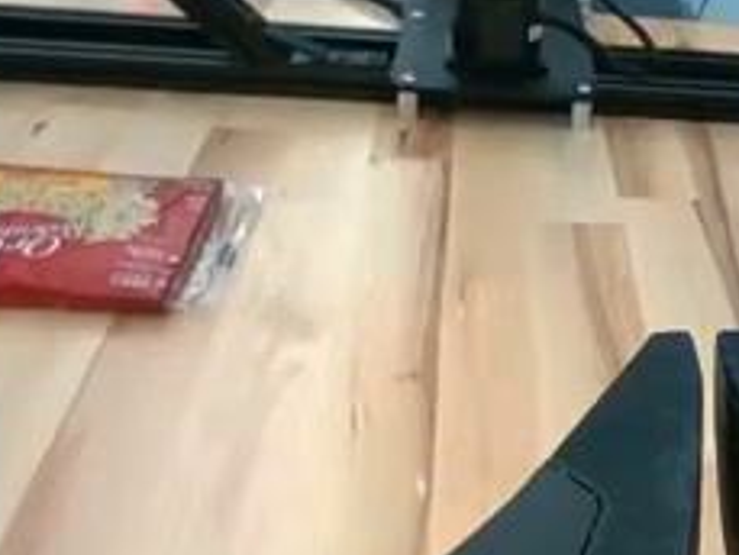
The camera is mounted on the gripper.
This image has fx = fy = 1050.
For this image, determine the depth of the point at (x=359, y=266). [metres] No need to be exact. 0.51 m
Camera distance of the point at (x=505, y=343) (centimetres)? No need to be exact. 46 cm
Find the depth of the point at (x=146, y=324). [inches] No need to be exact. 19 in
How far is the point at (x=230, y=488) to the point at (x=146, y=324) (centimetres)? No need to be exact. 11 cm
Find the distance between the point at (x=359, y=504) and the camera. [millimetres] 391 mm
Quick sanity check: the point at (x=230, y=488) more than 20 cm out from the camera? yep
